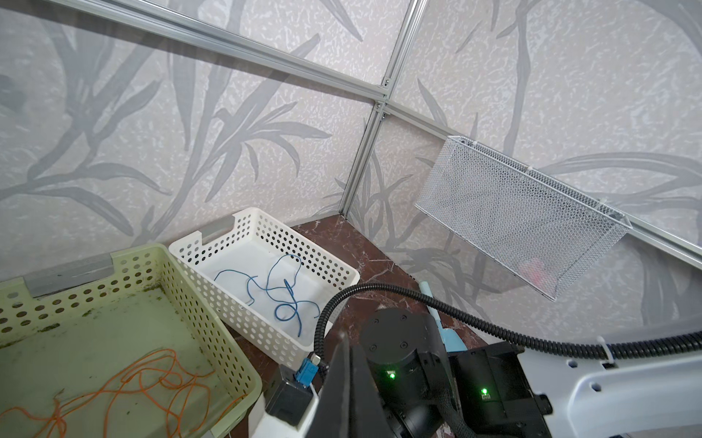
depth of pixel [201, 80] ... 41cm.
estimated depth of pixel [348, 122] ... 73cm.
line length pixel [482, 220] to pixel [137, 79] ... 70cm.
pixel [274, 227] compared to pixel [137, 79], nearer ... Pixel [137, 79].
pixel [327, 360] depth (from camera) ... 44cm.
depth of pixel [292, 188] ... 70cm.
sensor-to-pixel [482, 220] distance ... 59cm.
